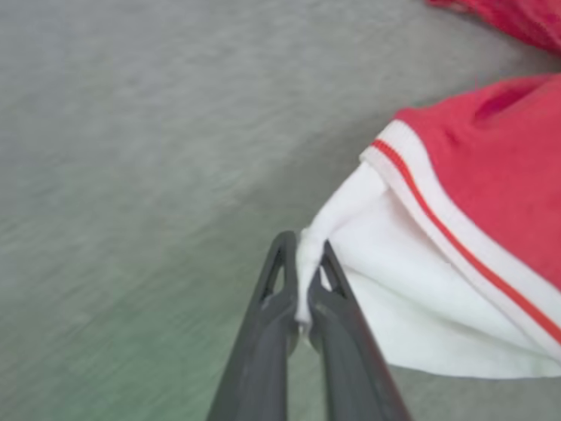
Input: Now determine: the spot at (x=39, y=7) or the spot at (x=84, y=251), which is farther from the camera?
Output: spot at (x=39, y=7)
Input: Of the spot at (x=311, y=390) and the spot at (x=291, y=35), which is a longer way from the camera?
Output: spot at (x=291, y=35)
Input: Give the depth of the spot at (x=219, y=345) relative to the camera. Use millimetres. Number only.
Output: 143
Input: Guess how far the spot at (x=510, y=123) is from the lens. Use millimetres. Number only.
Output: 133
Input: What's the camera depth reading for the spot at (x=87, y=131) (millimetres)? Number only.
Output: 160
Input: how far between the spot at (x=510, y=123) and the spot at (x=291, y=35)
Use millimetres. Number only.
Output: 104
